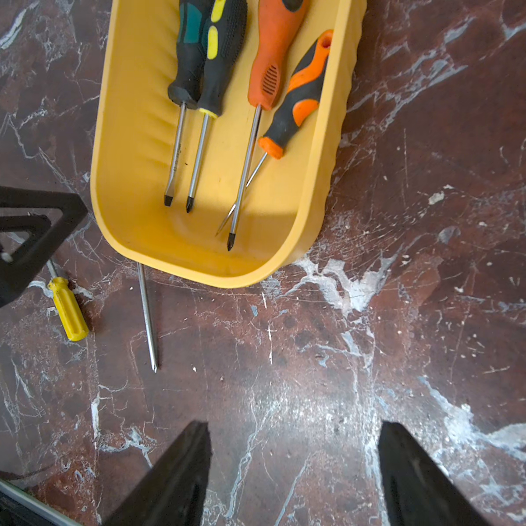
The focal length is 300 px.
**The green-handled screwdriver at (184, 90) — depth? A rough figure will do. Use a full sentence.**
In this image, the depth of the green-handled screwdriver at (184, 90) is roughly 23 cm.

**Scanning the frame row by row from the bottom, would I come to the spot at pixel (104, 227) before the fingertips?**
No.

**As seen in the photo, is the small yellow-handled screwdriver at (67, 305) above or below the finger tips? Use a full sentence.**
In the photo, the small yellow-handled screwdriver at (67, 305) is above the finger tips.

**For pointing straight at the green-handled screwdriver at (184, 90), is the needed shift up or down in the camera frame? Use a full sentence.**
To point straight at the green-handled screwdriver at (184, 90), the robot's hand shifts in its camera picture up.

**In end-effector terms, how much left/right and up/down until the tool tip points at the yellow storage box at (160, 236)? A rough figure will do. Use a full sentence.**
Before approaching the yellow storage box, the arm must first move 10 cm left and 0 cm up.

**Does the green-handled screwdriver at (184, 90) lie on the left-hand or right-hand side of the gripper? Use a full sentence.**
In this image, the green-handled screwdriver at (184, 90) sits on the gripper's left.

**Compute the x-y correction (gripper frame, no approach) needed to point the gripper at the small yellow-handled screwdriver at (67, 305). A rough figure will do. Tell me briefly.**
The gripper should go 23 cm left and 8 cm down.

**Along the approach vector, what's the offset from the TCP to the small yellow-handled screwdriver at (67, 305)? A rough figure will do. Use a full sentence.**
The gripper's remaining advance to be level with the small yellow-handled screwdriver at (67, 305) is 19 cm.

